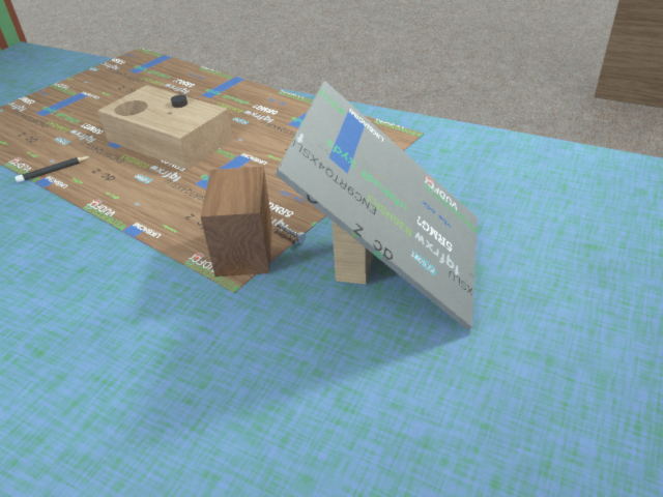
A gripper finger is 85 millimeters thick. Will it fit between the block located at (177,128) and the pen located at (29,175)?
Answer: No
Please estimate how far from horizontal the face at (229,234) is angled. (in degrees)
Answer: 90 degrees
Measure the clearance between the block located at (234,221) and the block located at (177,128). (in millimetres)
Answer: 143 millimeters
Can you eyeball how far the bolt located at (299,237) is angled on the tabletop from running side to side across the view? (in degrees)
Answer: 42 degrees
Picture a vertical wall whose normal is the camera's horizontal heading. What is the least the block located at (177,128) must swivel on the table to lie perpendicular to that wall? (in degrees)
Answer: 54 degrees
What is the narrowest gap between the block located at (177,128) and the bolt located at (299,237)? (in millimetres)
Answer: 186 millimeters
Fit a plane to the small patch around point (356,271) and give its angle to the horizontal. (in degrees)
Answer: 90 degrees
